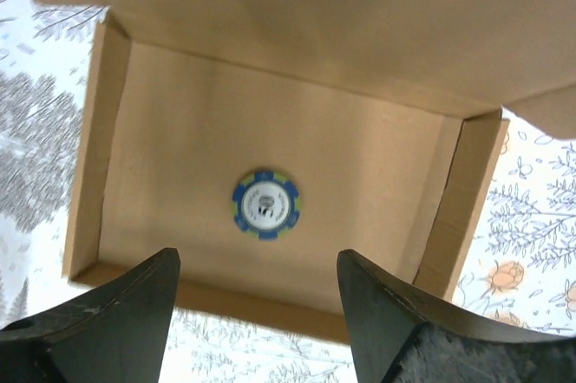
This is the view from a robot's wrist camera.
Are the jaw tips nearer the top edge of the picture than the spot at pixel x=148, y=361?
Yes.
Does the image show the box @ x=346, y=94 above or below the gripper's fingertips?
Above.
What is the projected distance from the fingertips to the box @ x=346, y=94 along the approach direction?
4.0 inches.
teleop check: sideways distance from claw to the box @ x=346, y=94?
1.9 inches right.
